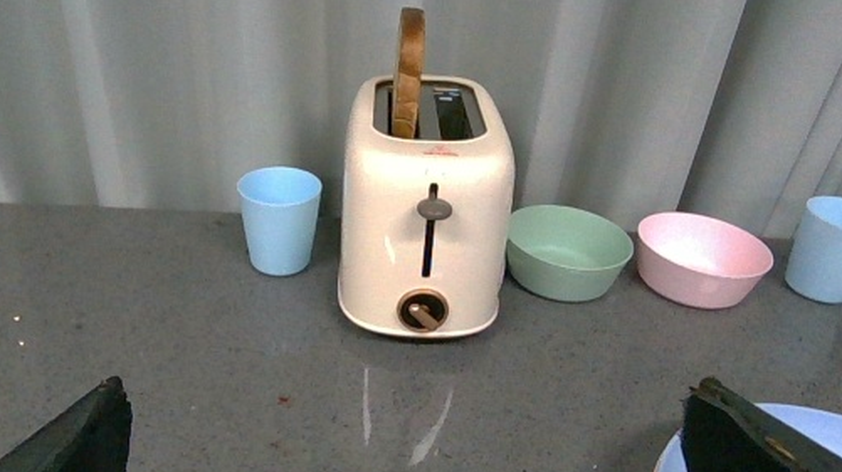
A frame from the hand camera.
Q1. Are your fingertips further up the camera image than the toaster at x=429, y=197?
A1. No.

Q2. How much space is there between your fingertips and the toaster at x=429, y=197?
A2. Around 38.6 cm, I'd say.

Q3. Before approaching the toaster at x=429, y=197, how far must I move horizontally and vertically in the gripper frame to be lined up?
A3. Go 5.2 cm right and 13.0 cm down.

